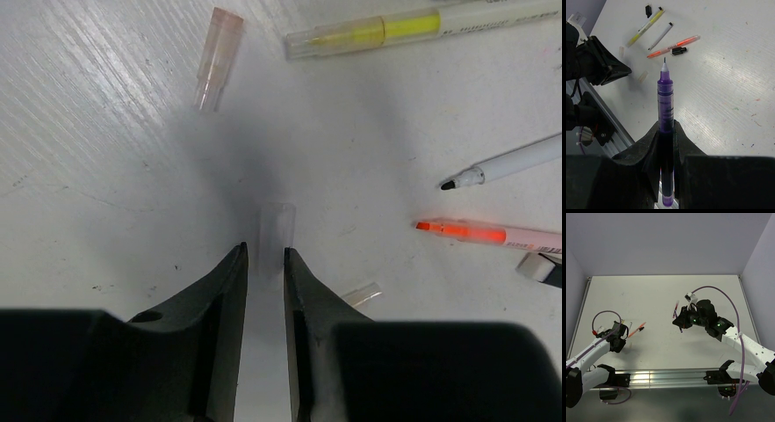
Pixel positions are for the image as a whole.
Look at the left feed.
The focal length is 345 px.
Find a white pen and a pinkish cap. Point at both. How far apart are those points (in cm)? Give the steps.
White pen: pixel (518, 162), depth ≈ 15.2 cm
Pinkish cap: pixel (218, 57), depth ≈ 12.0 cm
Difference across the image ≈ 13.2 cm
Depth difference = 15.2 − 12.0 = 3.2 cm
Total distance = √(difference across the image² + depth difference²) = √(13.2² + 3.2²) = 13.6 cm
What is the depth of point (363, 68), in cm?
12.9
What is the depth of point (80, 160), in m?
0.13
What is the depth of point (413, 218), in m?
0.16
